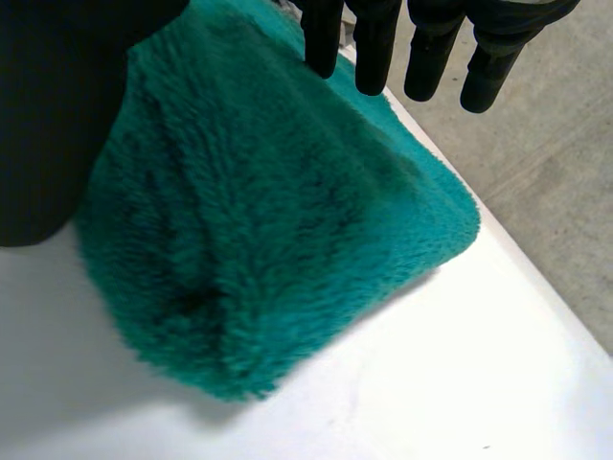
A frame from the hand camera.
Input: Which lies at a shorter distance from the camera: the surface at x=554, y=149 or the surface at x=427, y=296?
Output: the surface at x=427, y=296
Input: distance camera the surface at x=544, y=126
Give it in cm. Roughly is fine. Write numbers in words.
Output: sixty centimetres
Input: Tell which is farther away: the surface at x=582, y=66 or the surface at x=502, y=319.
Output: the surface at x=582, y=66
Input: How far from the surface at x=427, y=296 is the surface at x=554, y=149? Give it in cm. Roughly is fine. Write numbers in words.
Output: fifty-two centimetres
